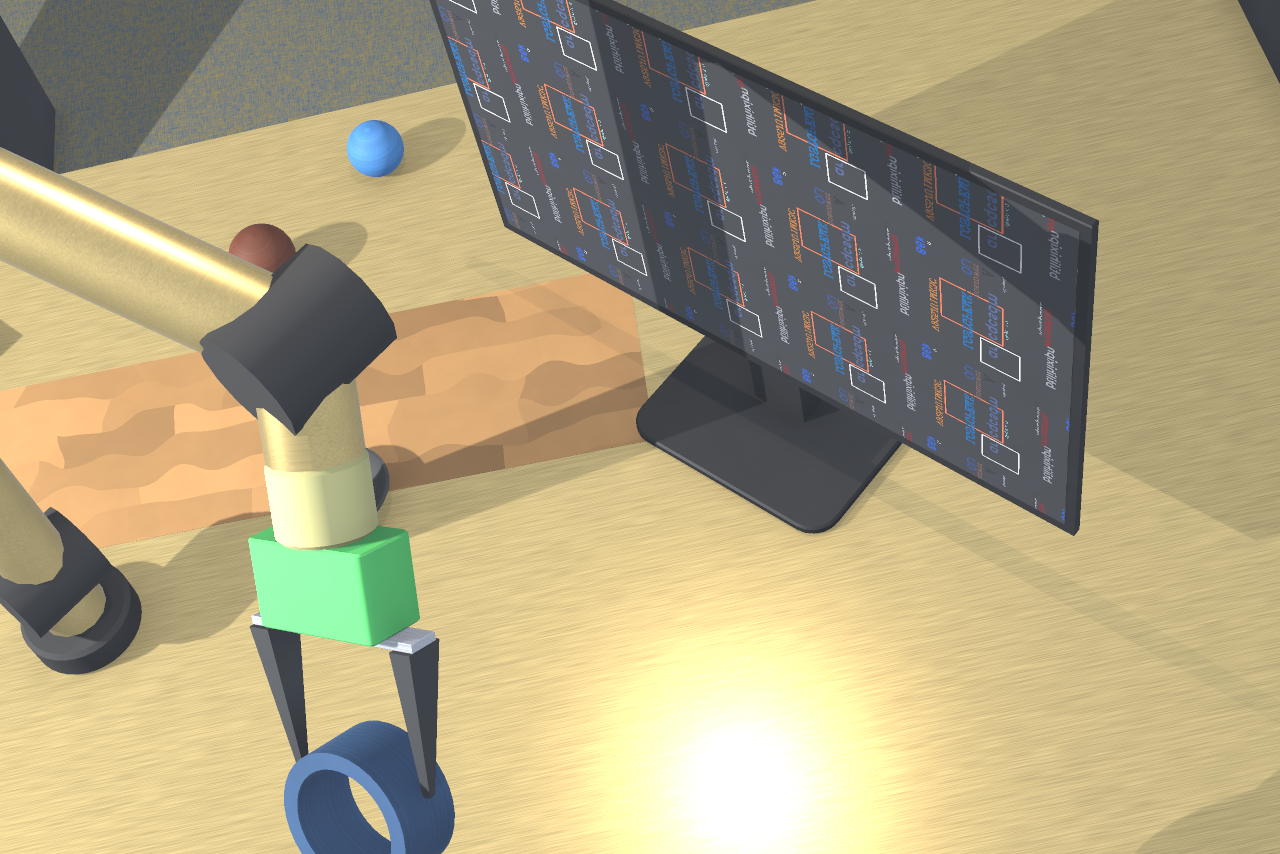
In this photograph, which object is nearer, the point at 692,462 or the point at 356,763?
the point at 356,763

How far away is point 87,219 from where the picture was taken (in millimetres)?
1073

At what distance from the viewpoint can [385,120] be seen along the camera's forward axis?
79.35 inches

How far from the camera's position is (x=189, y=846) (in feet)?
5.158

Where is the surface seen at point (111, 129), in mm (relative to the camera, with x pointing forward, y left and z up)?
(3424, 954, 537)

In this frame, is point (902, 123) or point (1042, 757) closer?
point (1042, 757)

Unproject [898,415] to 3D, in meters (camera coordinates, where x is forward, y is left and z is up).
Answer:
(1.553, -0.212, 0.009)

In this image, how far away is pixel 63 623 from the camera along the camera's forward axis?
1.648 metres

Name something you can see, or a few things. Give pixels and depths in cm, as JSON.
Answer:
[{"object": "monitor", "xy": [789, 260], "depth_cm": 148.3}]

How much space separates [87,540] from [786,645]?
59.9 cm

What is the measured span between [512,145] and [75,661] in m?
0.591

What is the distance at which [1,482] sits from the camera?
4.932 feet

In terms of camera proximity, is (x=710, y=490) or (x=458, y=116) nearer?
(x=710, y=490)

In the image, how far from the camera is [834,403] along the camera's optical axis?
161.3 cm

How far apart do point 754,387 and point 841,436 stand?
9.2 centimetres

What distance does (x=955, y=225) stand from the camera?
1298 millimetres

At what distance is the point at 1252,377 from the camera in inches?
65.62

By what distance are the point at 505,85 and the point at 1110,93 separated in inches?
25.68
